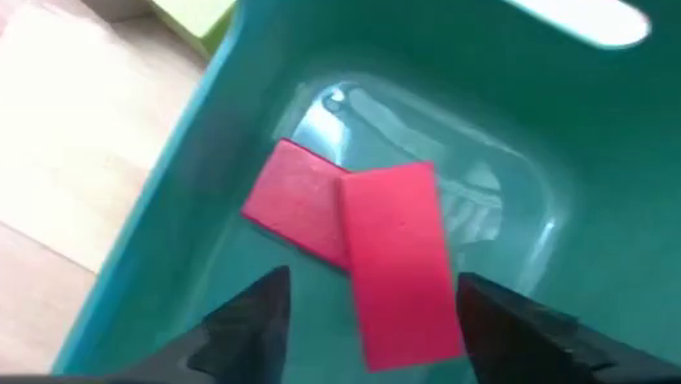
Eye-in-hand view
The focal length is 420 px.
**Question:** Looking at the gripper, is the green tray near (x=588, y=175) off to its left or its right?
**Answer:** right

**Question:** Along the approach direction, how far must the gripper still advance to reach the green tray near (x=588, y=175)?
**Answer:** roughly 5.2 cm

